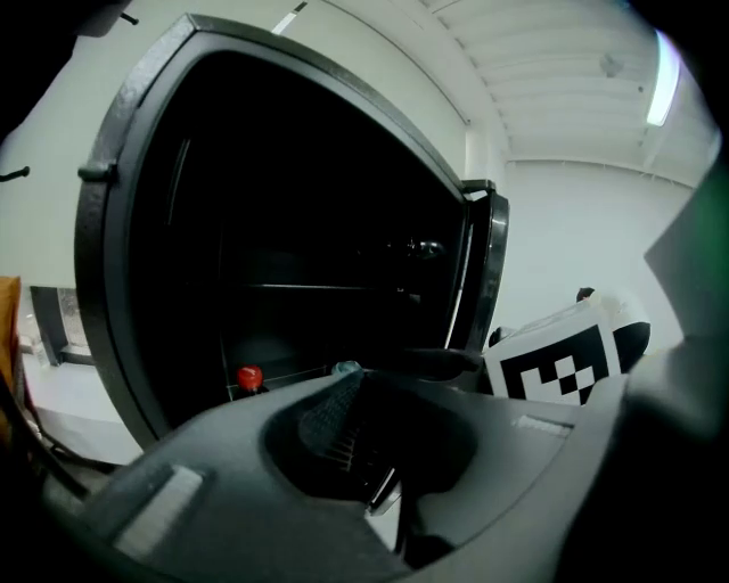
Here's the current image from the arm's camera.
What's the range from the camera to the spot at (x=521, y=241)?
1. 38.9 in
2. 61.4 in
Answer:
2
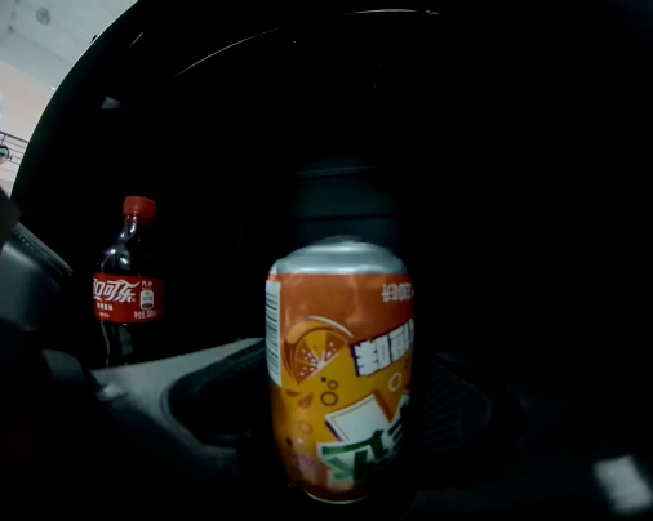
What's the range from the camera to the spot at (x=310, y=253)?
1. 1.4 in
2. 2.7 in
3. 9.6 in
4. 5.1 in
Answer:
2
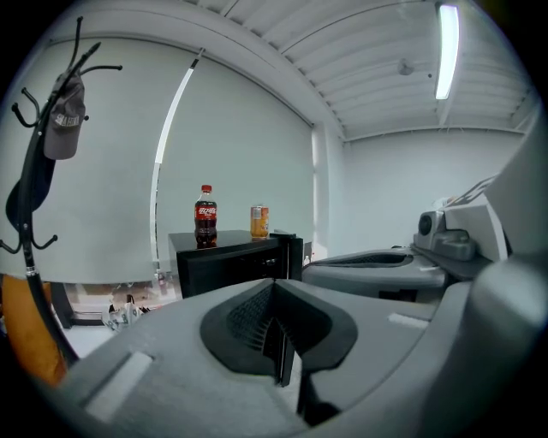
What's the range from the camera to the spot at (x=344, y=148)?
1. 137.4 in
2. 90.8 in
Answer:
2
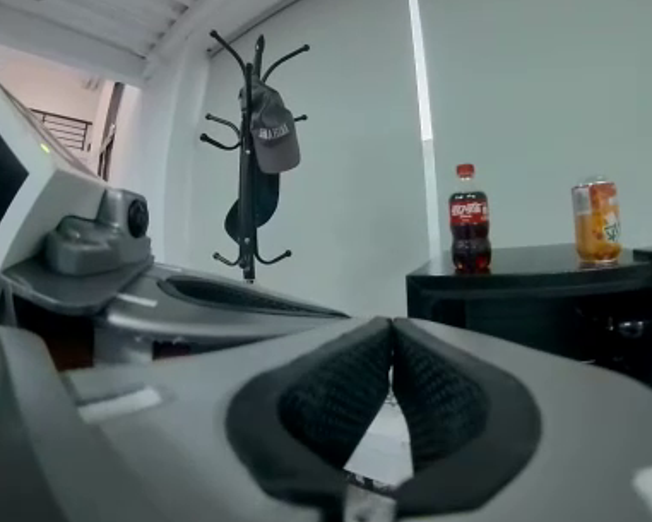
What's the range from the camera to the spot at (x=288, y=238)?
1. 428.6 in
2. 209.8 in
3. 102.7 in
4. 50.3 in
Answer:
4
